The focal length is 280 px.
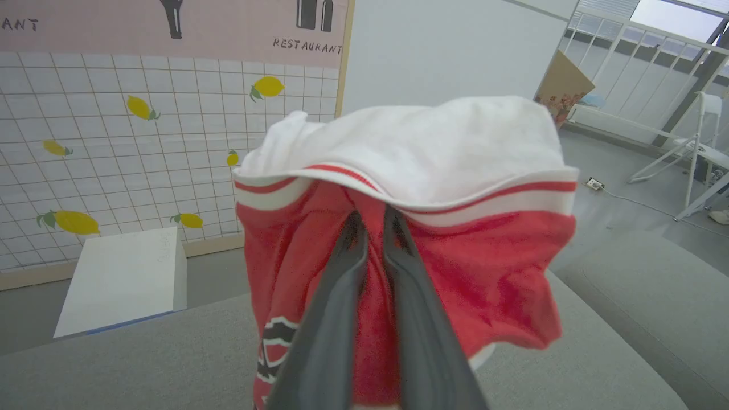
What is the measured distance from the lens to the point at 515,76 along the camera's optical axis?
135.6 centimetres

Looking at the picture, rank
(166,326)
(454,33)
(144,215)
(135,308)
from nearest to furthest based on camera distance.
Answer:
(166,326)
(135,308)
(144,215)
(454,33)

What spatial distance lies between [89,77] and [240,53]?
0.968 feet

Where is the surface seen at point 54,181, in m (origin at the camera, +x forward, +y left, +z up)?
(0.591, 0.702, 0.027)

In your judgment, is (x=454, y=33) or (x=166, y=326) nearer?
(x=166, y=326)

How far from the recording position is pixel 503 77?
1320mm

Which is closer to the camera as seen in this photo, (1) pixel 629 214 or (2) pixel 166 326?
(2) pixel 166 326

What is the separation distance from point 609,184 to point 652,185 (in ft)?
1.58

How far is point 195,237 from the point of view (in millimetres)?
851

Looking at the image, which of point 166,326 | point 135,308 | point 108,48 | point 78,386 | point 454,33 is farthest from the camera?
point 454,33

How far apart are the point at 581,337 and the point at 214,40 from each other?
0.95 metres

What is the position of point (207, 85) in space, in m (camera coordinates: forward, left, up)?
(0.628, 0.360, 0.250)

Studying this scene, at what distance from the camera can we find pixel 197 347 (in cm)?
36.4

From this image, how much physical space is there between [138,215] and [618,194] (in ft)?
10.21

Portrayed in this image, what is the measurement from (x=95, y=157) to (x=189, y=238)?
1.087 feet

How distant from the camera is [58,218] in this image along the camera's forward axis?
0.64 metres

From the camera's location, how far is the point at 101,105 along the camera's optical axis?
555 millimetres

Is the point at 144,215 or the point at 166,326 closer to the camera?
the point at 166,326

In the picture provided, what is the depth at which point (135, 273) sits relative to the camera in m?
0.66

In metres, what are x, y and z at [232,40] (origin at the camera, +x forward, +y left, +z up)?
(0.600, 0.290, 0.338)

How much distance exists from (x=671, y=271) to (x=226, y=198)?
1.30 metres

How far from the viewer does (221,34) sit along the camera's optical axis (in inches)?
23.03

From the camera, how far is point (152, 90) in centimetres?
58.3
